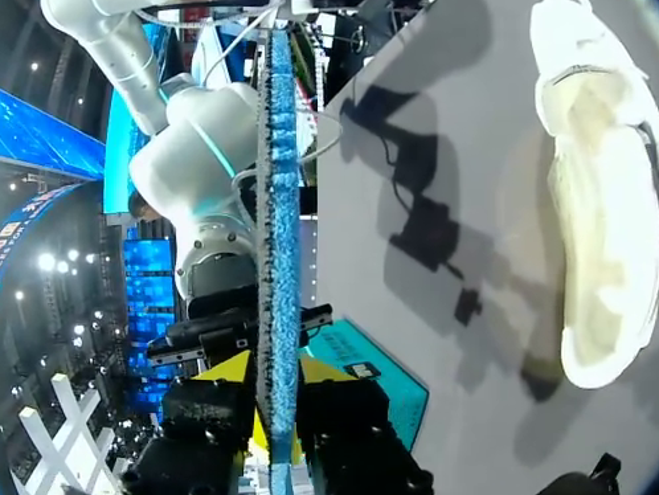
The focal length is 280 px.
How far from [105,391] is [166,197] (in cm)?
655.7

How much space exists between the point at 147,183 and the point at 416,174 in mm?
381

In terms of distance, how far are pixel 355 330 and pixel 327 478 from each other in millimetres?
615

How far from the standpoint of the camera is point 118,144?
1.76 metres

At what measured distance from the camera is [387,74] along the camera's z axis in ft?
1.53

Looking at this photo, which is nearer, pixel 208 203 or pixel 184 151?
pixel 184 151

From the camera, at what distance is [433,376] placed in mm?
379

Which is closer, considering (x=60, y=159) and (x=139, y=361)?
(x=60, y=159)

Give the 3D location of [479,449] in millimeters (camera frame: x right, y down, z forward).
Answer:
(210, 257, 256)

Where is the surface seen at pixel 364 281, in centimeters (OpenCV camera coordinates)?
(7.9, 7.4, 61.8)

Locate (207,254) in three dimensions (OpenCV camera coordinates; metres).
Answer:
(-0.111, 0.006, 0.237)

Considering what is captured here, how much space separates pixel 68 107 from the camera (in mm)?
2766

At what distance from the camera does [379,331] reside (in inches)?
21.71

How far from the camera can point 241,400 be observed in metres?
0.07

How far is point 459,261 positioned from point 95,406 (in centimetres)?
631.4

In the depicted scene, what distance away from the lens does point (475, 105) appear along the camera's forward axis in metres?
0.29

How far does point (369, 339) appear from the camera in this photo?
1.926 feet

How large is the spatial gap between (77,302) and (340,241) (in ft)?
18.10

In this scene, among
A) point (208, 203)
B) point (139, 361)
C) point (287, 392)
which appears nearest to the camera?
point (287, 392)

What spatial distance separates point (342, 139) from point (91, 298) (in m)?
5.89

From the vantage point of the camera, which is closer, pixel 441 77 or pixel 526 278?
pixel 526 278

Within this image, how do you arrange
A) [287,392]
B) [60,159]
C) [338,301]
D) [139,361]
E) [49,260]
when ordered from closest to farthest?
1. [287,392]
2. [338,301]
3. [60,159]
4. [49,260]
5. [139,361]

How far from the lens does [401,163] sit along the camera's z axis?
0.47m
